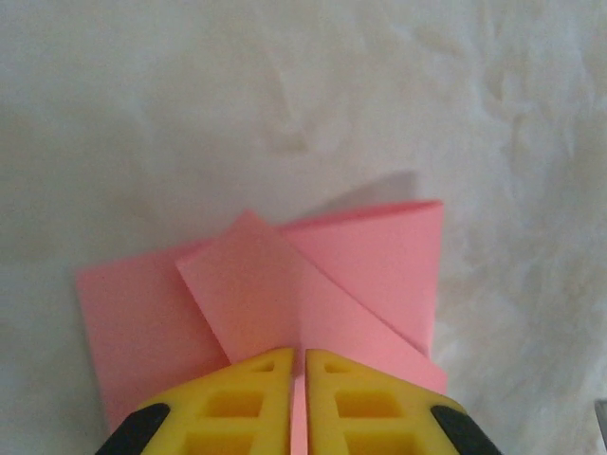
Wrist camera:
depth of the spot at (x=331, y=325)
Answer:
Around 9.9cm.
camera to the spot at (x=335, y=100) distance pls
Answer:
It's about 9.2cm away.
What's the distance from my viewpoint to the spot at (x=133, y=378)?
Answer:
Roughly 7.6cm.
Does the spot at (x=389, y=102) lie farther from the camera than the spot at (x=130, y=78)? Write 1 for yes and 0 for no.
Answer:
1
